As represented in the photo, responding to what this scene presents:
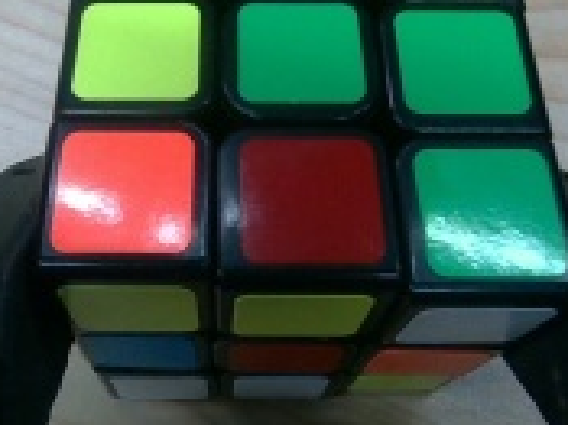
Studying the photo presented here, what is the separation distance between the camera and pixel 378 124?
0.237 feet

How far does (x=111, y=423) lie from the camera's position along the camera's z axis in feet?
0.385

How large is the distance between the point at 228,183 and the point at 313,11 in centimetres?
2.2

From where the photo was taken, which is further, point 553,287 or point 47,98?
point 47,98

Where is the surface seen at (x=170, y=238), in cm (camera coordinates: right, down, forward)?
(-1.0, 0.2, 6.3)

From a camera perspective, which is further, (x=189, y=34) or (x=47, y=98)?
(x=47, y=98)

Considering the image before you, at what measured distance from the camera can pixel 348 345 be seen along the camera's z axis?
0.080 meters

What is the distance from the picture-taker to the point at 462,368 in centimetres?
9.1

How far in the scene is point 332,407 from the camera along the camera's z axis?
0.398 feet

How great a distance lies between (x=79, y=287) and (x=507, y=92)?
0.046 m

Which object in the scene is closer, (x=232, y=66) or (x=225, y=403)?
(x=232, y=66)

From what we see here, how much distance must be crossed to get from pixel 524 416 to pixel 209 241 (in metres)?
0.082

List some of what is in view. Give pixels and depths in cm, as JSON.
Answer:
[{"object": "cube", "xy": [303, 60], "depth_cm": 7.1}]

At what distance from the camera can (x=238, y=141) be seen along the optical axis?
6.8 cm

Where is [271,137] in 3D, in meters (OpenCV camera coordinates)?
(-0.001, -0.007, 0.068)

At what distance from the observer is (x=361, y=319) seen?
0.072 metres

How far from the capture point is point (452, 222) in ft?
0.224

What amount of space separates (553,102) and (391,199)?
98mm
